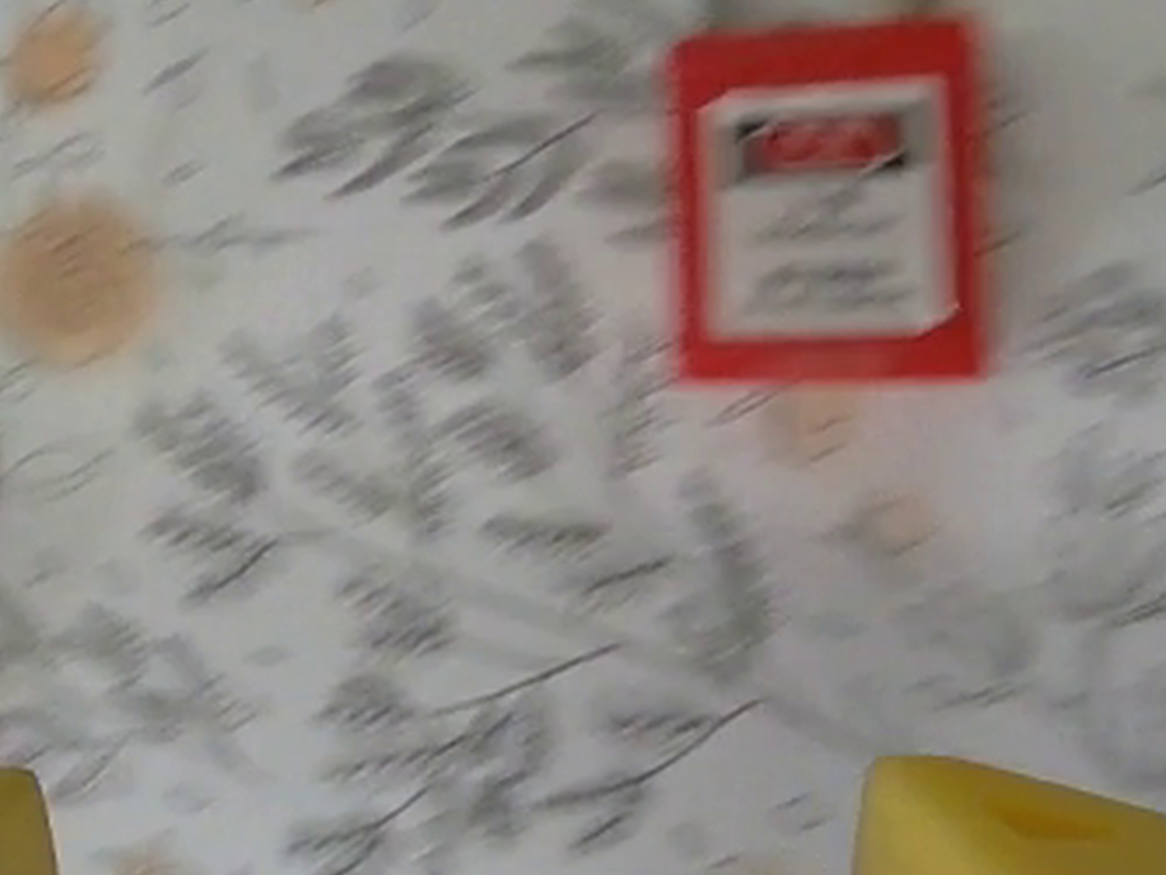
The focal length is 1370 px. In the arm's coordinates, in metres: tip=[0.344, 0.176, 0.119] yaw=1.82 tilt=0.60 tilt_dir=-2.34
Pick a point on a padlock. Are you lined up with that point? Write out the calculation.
Padlock: pixel (828, 141)
Going straight down, the gripper lands at: (699, 604)
Error right in the image ≈ 0.020 m
Error up in the image ≈ 0.060 m
Image right, in the arm's axes = (cos(yaw), sin(yaw)) = (cos(1.82), sin(1.82)) = (-0.247, 0.969)
Image up, in the arm's axes = (-sin(yaw), cos(yaw)) = (-0.969, -0.247)
Move = error right × image right + error up × image up = 0.020 × (-0.247, 0.969) + 0.060 × (-0.969, -0.247) = (-0.063, 0.005) m
Goal = tip + move = (0.344, 0.176) + (-0.063, 0.005) = (0.281, 0.181) m
Distance to move = √((-0.063)² + 0.005²) = 0.063 m
Lined up (within 0.02 m)? 0.063 ≥ 0.02, so no
